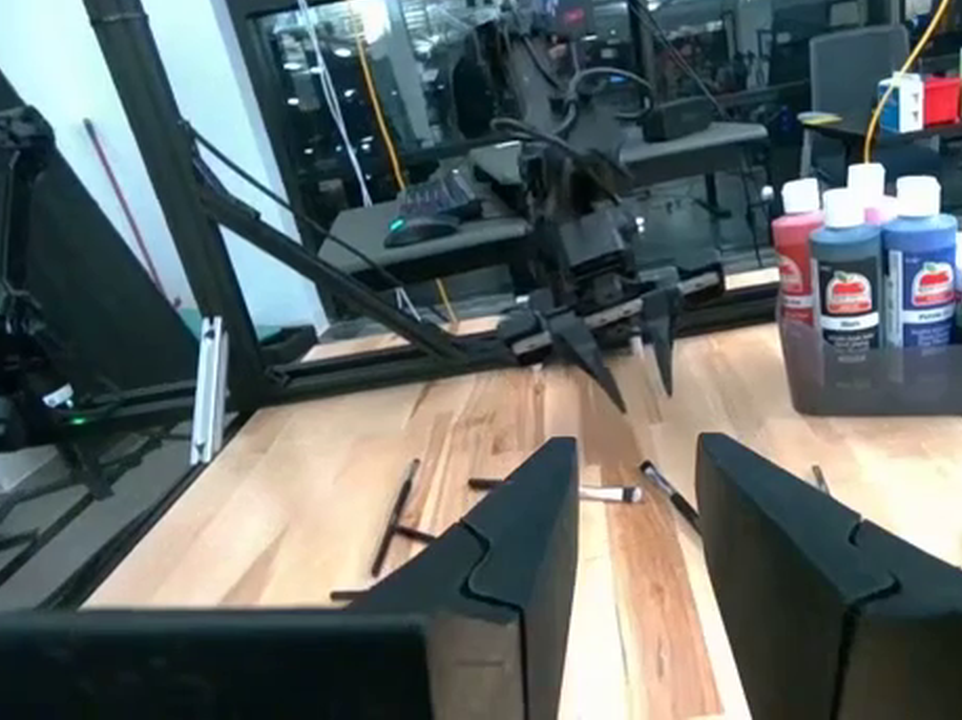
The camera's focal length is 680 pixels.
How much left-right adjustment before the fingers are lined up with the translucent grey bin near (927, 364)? Approximately 234 millimetres right.
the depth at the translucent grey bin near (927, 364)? It's about 484 millimetres away.
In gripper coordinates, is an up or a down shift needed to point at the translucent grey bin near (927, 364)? It's down in the gripper's frame.
